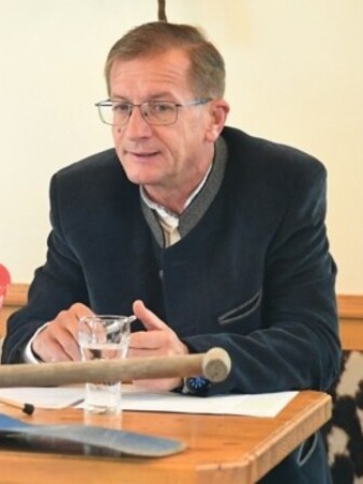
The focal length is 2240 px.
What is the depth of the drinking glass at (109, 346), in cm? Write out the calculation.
Edge pixels: (108, 315), (93, 414)
Actual size ≈ 13.0 cm
Apparent size = sqrt((108 - 93)^2 + (414 - 315)^2) = 100 px
Depth = focal length * actual size / apparent size = 2240 * 13.0 / 100 = 291.2 cm
